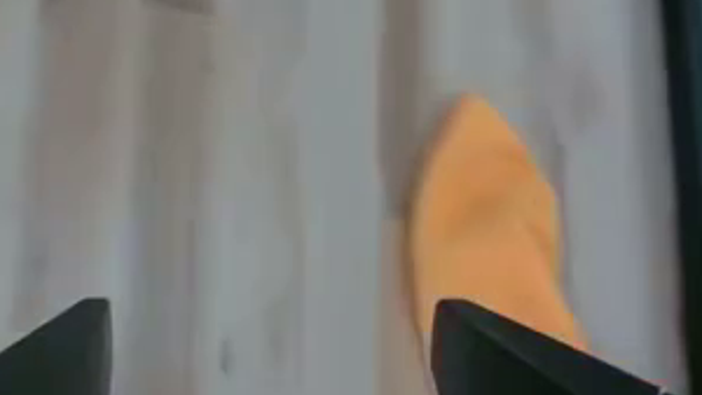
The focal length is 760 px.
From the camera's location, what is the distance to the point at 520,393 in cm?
8.7

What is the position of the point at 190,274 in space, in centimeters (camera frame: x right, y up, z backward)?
(-6.9, -3.3, -32.1)

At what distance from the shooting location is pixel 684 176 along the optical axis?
51.9 cm

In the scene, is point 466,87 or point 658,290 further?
point 658,290

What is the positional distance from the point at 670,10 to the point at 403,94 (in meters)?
0.233

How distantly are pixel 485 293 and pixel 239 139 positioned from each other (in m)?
0.135

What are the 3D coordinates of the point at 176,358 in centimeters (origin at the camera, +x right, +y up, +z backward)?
(-7.3, -6.8, -31.1)

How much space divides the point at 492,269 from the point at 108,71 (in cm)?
19.8

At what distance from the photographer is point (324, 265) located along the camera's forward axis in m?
0.361

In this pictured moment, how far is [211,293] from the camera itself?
325 mm

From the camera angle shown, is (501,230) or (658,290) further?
(658,290)

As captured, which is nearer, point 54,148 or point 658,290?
point 54,148

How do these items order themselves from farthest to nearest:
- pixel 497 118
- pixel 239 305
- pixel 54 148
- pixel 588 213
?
1. pixel 588 213
2. pixel 497 118
3. pixel 239 305
4. pixel 54 148

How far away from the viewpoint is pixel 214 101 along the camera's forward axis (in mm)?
341

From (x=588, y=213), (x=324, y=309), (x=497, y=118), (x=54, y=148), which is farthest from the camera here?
(x=588, y=213)

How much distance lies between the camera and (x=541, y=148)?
1.503 feet

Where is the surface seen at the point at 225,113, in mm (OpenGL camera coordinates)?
(-58, 38, -343)

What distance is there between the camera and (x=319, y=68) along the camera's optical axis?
37.8cm

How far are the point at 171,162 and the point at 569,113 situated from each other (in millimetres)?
256

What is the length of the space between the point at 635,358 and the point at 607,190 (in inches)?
3.85

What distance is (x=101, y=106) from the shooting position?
31.0cm

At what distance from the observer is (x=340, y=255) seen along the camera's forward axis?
1.206 feet

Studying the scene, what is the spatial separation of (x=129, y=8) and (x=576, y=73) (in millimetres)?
280
